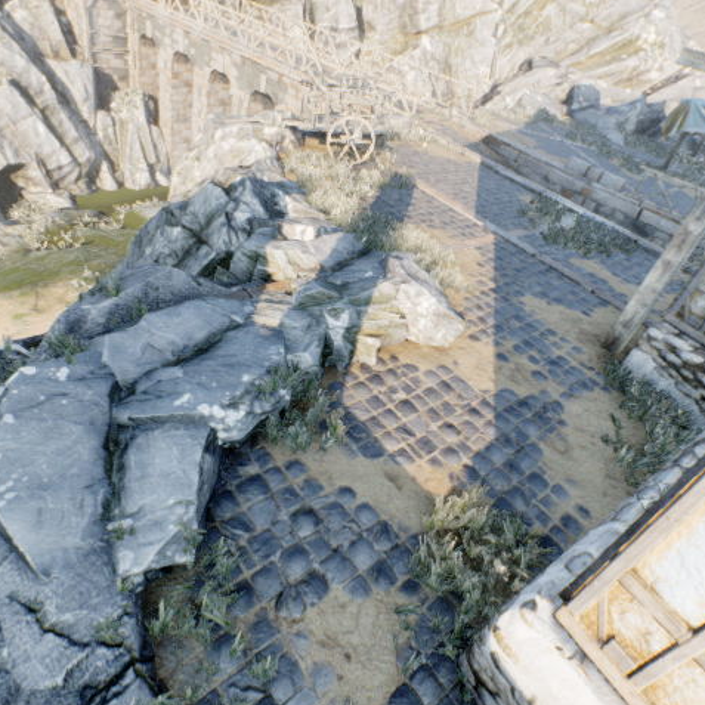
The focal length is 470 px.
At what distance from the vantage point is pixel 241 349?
531 centimetres

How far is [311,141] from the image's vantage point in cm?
1244

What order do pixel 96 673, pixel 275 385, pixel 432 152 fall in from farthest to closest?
pixel 432 152 → pixel 275 385 → pixel 96 673

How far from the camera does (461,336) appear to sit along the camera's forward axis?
6.95 metres

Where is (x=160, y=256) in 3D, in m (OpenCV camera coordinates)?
(-3.48, -1.78, 8.67)

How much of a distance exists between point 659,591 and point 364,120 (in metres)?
10.9

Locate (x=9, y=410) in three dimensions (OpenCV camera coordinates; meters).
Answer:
(-2.77, 0.45, 4.00)

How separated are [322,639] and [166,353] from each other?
10.1 feet

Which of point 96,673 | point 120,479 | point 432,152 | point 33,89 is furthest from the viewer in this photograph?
point 33,89

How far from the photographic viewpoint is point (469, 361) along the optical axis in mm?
6522

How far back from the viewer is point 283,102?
19.8m

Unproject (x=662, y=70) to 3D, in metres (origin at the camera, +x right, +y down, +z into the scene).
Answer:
(19.17, -17.45, 27.18)

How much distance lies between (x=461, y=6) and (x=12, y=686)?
38.0 m

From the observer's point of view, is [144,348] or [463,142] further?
[463,142]

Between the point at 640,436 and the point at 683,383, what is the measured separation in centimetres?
111

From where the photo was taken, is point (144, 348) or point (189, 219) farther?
point (189, 219)

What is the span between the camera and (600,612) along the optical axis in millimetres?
2789

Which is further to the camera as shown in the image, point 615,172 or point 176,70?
point 176,70

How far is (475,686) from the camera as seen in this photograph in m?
3.48

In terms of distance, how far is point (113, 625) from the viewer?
3.20 metres

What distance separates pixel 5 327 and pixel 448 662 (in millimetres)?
16614

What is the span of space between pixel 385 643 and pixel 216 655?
3.93ft

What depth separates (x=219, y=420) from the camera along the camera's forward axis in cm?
445
